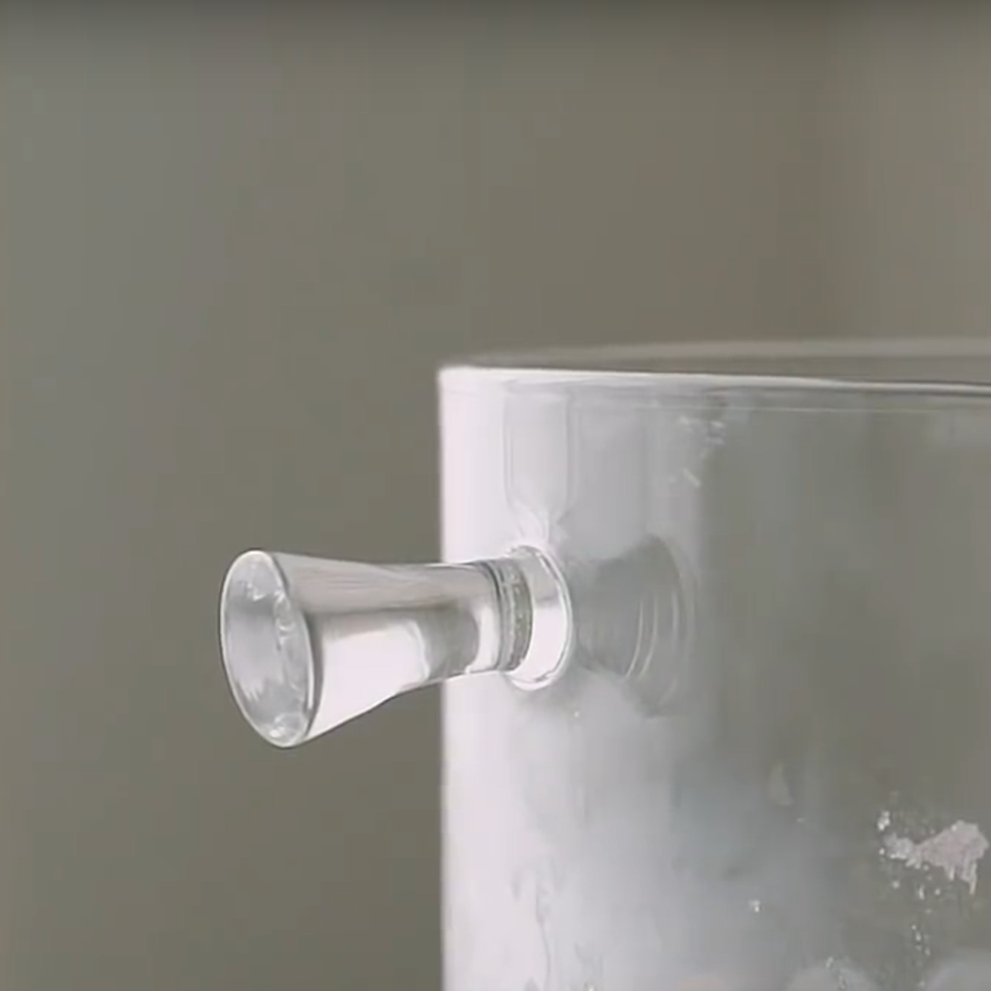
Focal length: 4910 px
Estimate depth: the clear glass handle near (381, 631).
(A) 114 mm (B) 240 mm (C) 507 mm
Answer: C
